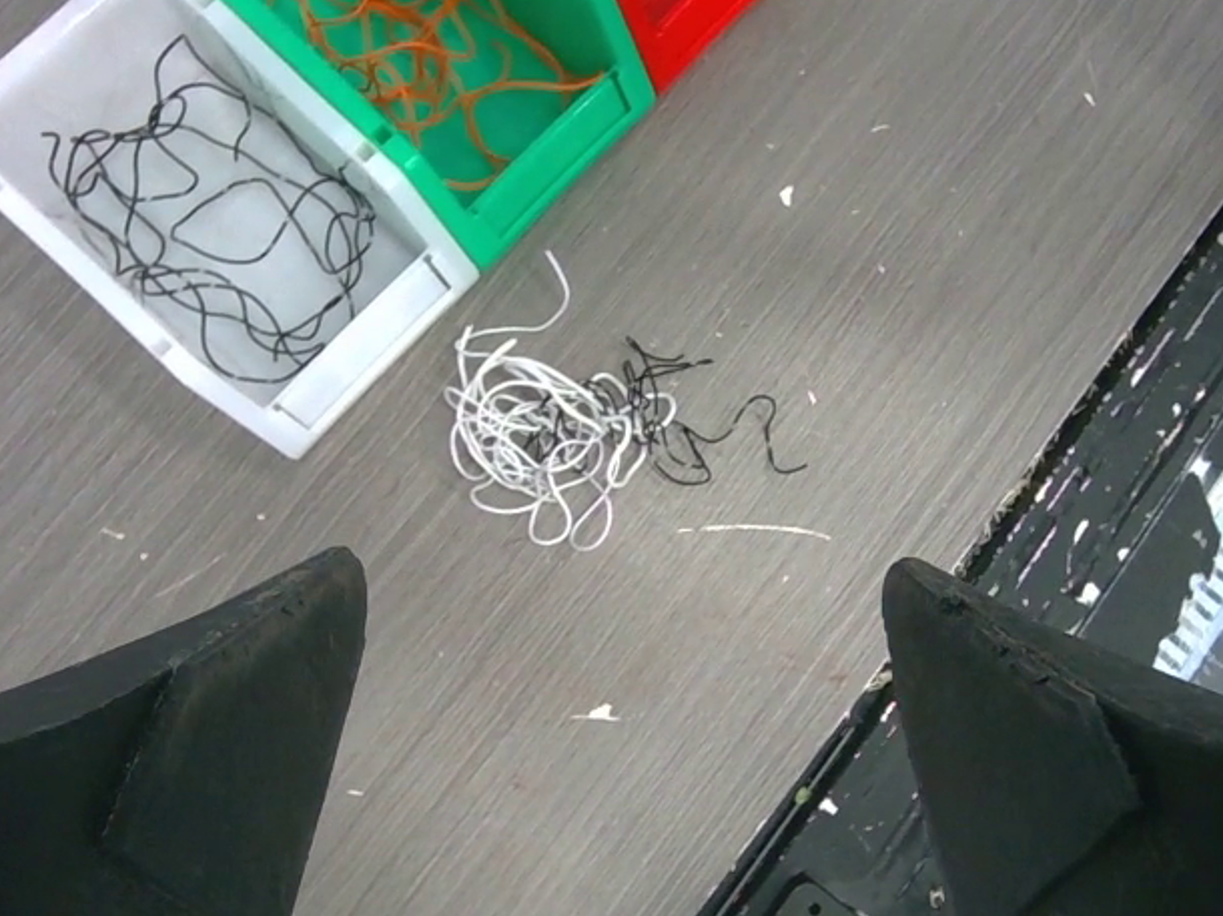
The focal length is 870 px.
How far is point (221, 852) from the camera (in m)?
0.097
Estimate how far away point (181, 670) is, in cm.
9.0
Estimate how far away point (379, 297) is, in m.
0.381
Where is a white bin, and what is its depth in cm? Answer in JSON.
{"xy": [71, 85], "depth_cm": 35.3}
